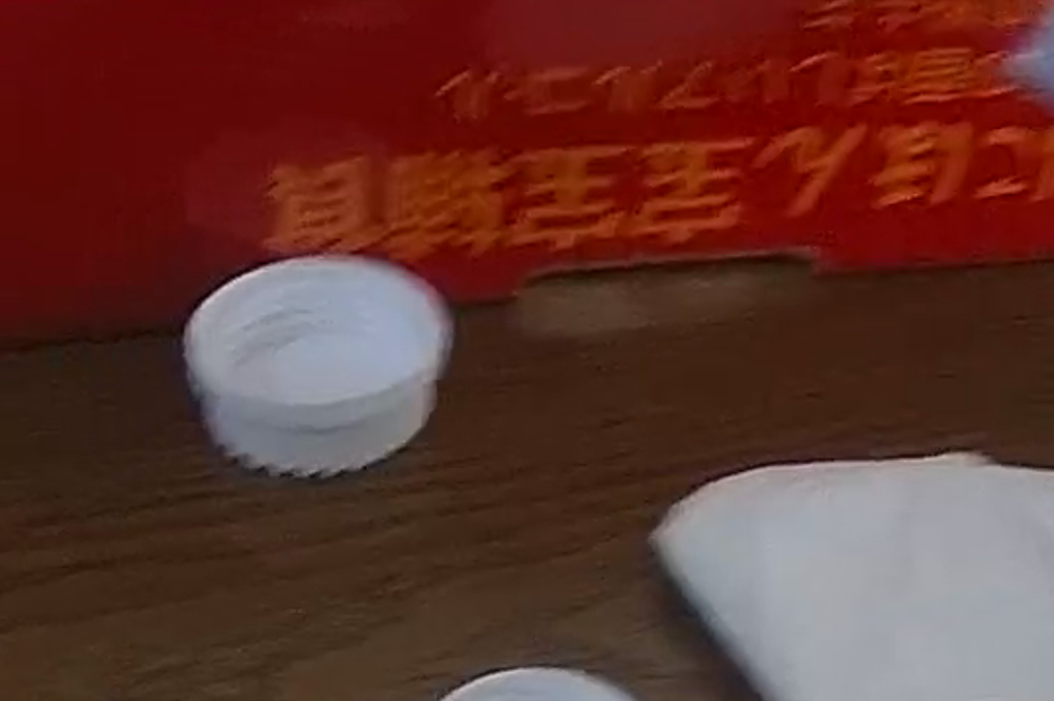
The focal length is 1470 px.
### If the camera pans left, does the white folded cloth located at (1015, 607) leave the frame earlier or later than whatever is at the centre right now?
earlier

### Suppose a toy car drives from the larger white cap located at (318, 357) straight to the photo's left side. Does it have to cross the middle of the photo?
no

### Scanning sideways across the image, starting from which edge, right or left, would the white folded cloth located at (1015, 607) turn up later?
left

